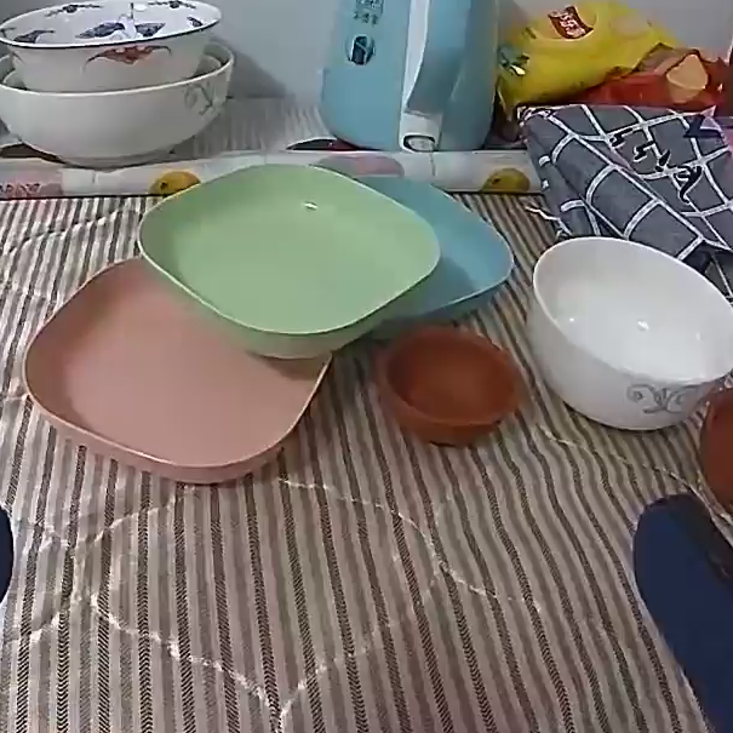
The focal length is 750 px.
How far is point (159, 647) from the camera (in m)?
0.256
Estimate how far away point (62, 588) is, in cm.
27.1
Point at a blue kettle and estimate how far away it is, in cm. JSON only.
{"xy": [413, 45], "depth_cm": 52.3}
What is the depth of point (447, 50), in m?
0.477
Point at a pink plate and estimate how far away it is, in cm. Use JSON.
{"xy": [125, 367], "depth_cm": 37.3}
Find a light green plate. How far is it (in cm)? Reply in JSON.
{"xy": [286, 252], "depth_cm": 41.5}
